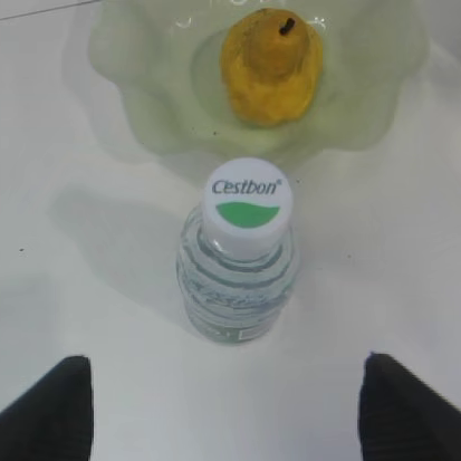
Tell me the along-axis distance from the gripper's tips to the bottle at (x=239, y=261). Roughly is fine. 85mm
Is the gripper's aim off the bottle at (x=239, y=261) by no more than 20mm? yes
